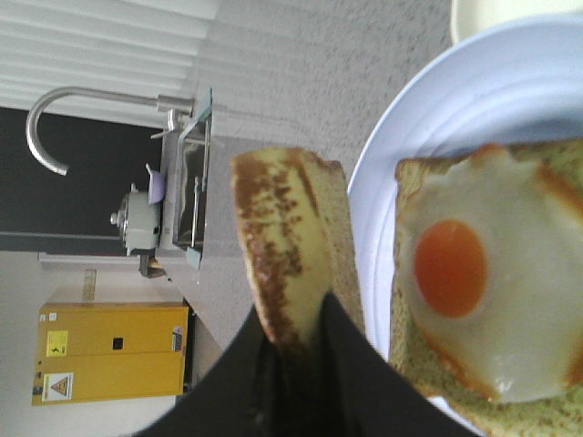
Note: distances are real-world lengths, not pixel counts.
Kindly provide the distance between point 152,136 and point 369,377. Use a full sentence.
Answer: Measured in 3D, the distance from point 152,136 to point 369,377 is 1969 millimetres.
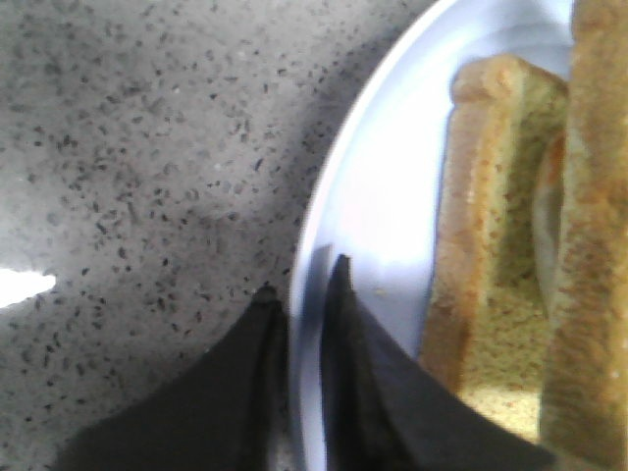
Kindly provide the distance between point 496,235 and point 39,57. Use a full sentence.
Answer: Measured in 3D, the distance from point 496,235 to point 39,57 is 125 millimetres.
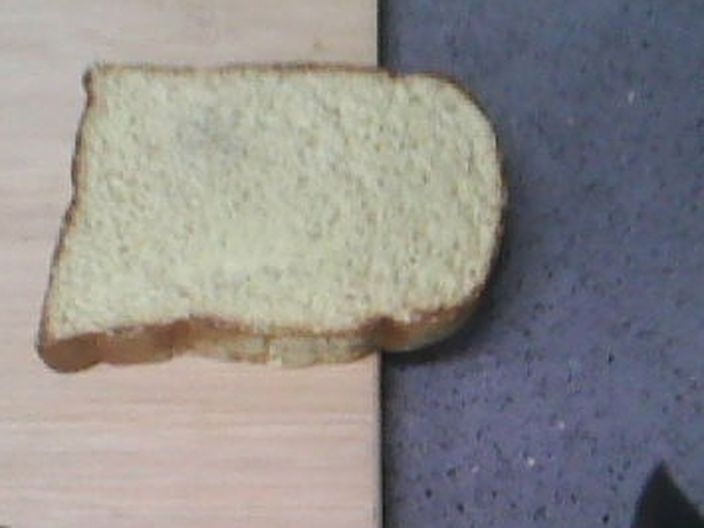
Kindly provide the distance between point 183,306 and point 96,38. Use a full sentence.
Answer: Measured in 3D, the distance from point 183,306 to point 96,38 is 139 millimetres.
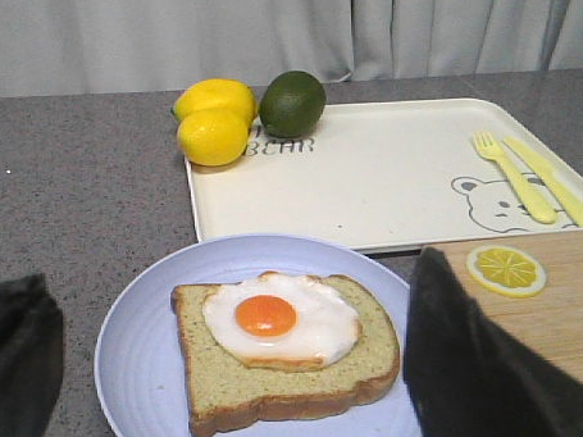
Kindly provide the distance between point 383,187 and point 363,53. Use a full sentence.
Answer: Measured in 3D, the distance from point 383,187 to point 363,53 is 275 millimetres.
